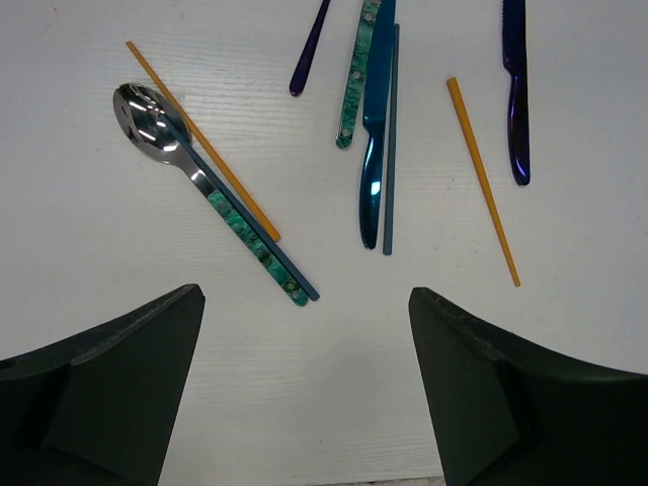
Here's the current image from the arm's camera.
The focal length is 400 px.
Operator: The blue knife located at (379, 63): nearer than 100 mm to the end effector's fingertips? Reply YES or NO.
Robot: NO
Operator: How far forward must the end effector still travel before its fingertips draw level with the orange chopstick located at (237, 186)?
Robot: 153 mm
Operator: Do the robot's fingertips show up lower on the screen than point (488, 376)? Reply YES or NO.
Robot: NO
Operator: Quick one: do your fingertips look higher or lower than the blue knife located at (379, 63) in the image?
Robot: lower
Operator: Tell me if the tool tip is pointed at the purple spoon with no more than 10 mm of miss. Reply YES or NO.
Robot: NO
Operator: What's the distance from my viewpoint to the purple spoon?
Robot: 310 mm
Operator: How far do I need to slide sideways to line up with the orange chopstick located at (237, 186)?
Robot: left: 60 mm
